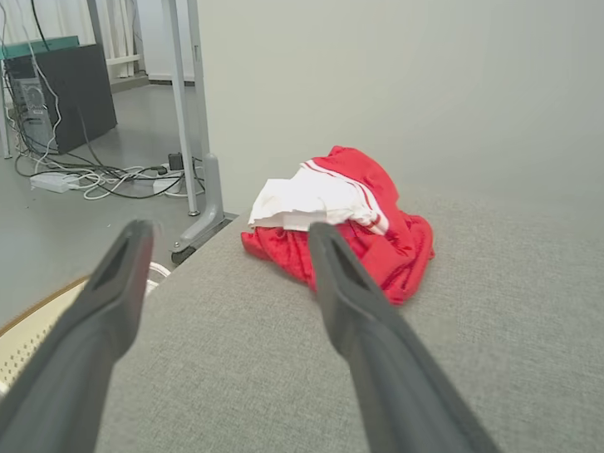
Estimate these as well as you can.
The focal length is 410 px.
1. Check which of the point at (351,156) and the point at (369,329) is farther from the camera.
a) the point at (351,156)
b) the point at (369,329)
a
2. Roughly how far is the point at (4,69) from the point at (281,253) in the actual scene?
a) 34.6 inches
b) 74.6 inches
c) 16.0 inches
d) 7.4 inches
b
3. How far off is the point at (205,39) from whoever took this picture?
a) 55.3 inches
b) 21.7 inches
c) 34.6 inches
c
